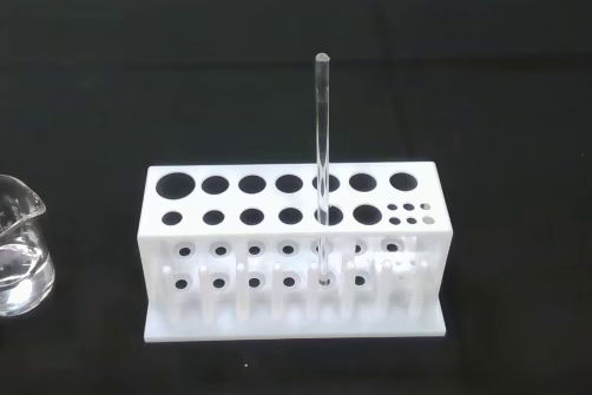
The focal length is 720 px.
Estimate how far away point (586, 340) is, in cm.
55.1
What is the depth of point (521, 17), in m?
0.871
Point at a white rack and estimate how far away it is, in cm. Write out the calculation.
Position in the image: (293, 256)
Edge pixels: (139, 252), (449, 246)
Size in the image = sqrt((449 - 139)**2 + (252 - 246)**2) = 310 px
Actual size ~ 22.8 cm
Distance from the camera = focal length * actual size / size in the image = 720 * 22.8 / 310 = 53.0 cm
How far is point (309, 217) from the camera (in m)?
0.528
